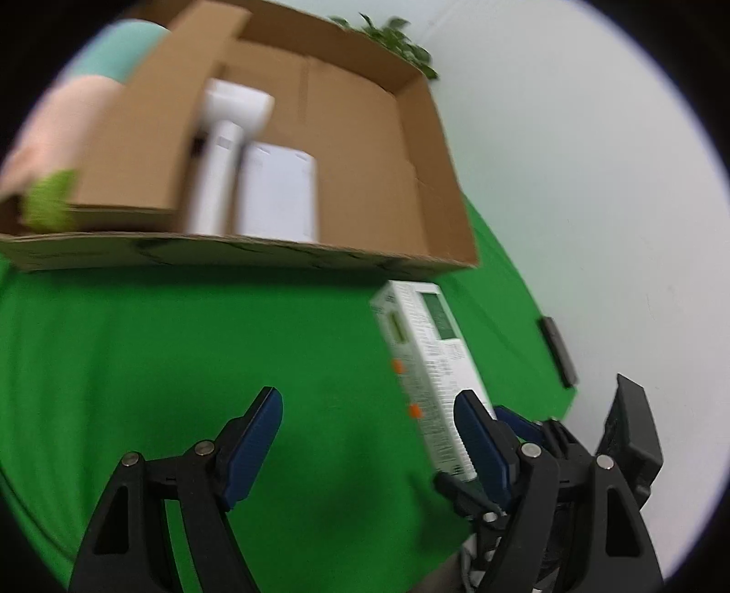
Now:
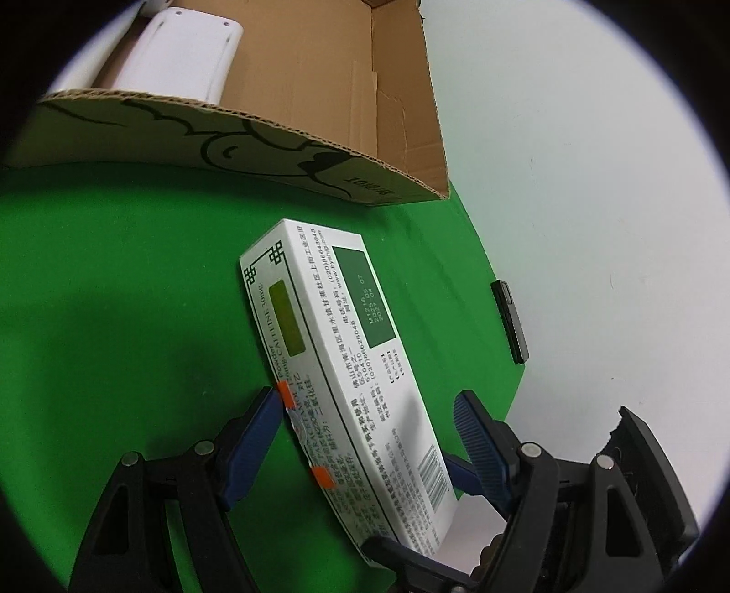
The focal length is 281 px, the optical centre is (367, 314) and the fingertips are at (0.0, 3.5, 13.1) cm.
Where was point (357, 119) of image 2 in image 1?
[406, 210]
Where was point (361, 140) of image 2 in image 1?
[412, 227]
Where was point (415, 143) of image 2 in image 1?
[451, 223]
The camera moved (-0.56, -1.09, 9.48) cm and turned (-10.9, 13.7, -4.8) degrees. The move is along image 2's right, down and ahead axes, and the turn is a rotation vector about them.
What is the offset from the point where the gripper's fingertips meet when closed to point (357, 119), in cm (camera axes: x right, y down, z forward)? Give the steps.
Same point in image 1: (406, 210)
Lens distortion: too large to triangulate
Depth by eye ~ 21.2 cm
Right of the camera ~ -0.9 cm
Down from the camera ~ -17.9 cm
Offset = (right, down, depth) - fingertips = (-0.9, -17.9, 21.2) - (0.0, 3.5, 13.1) = (-0.9, -21.4, 8.1) cm
Is that point where the fingertips would close? no
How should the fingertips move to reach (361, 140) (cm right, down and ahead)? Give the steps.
Same point in image 1: (412, 227)
Lens distortion: too large to triangulate
Depth by eye ~ 21.8 cm
Right of the camera ~ -0.6 cm
Down from the camera ~ -15.7 cm
Offset = (right, down, depth) - fingertips = (-0.6, -15.7, 21.8) - (0.0, 3.5, 13.1) = (-0.6, -19.2, 8.7) cm
Is that point where the fingertips would close? no
